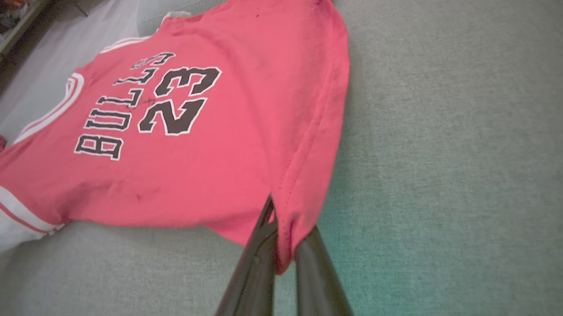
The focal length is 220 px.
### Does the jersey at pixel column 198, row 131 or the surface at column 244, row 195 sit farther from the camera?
the jersey at pixel column 198, row 131

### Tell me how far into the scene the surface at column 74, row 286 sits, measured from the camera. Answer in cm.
21.1 cm

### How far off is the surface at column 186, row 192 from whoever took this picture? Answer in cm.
17.6 cm

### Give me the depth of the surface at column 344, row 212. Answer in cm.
15.5 cm

